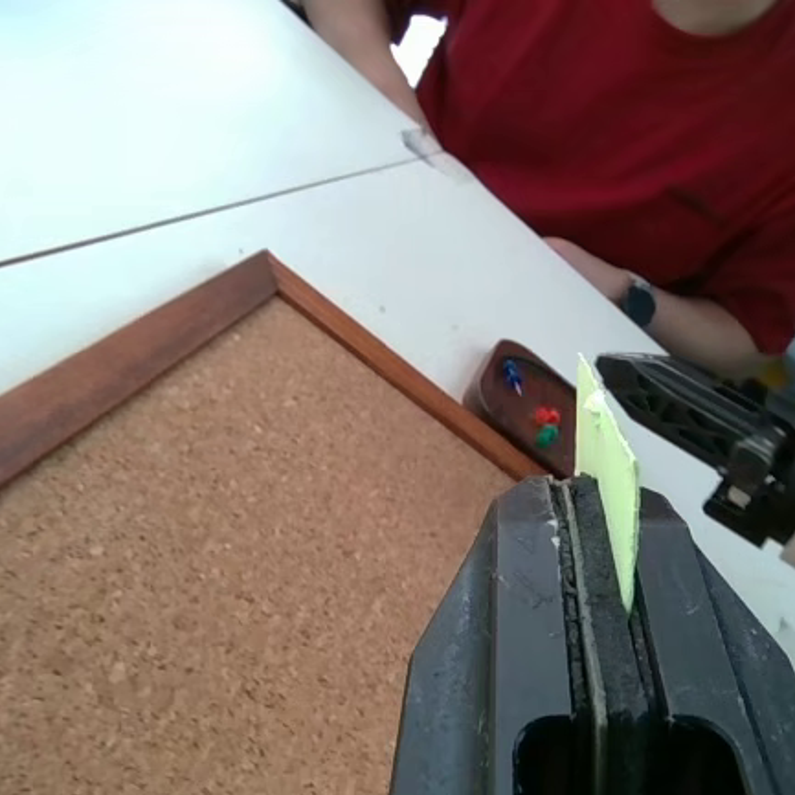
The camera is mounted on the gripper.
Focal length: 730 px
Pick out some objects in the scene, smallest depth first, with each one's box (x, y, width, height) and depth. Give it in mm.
1. brown wooden tray: [463, 340, 112, 137], 342 mm
2. black wristwatch: [621, 274, 34, 55], 758 mm

